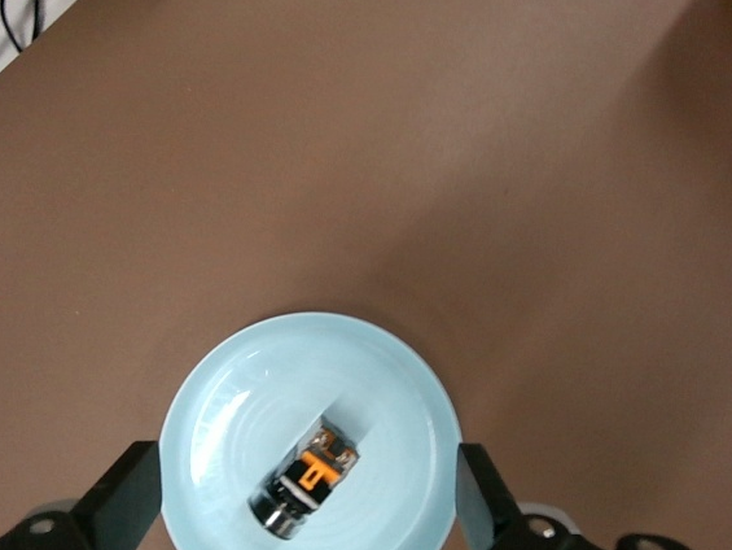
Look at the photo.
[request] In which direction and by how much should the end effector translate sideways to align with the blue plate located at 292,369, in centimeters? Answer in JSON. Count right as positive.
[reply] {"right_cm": -2.1}
